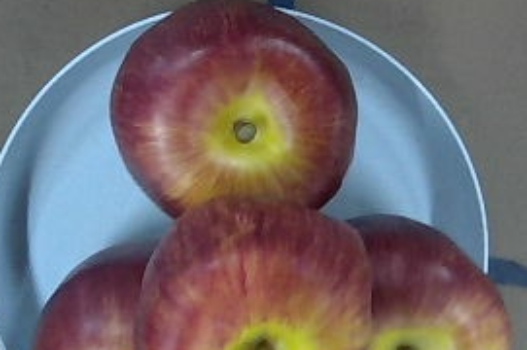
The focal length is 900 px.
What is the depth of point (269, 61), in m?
0.265
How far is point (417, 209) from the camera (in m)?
0.337
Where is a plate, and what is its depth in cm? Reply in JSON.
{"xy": [65, 199], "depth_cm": 33.6}
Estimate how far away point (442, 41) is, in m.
0.334
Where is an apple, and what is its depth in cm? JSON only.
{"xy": [234, 102], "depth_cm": 26.5}
